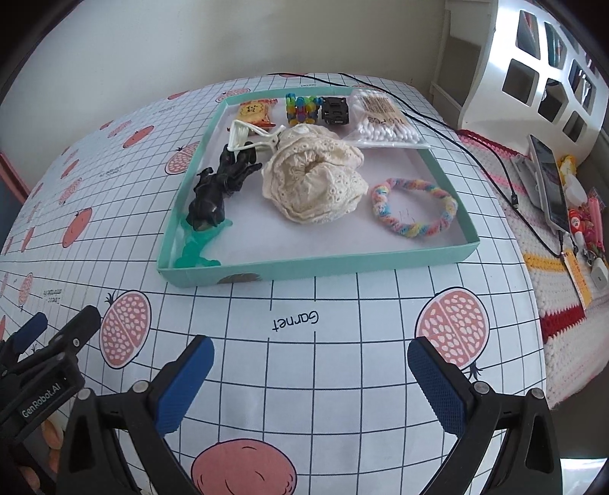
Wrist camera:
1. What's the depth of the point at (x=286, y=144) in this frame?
0.165 m
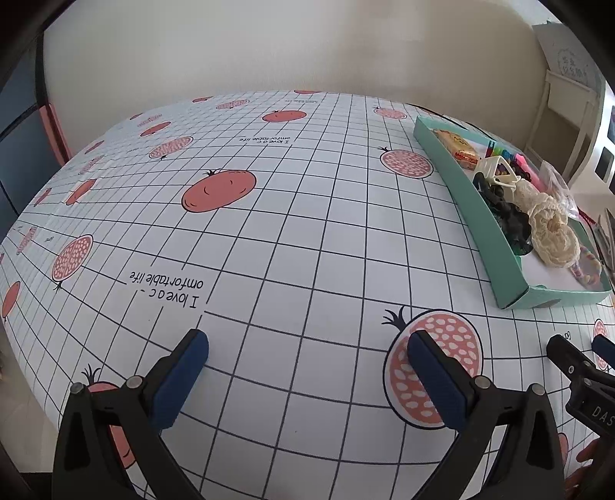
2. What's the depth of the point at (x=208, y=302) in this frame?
0.129 m
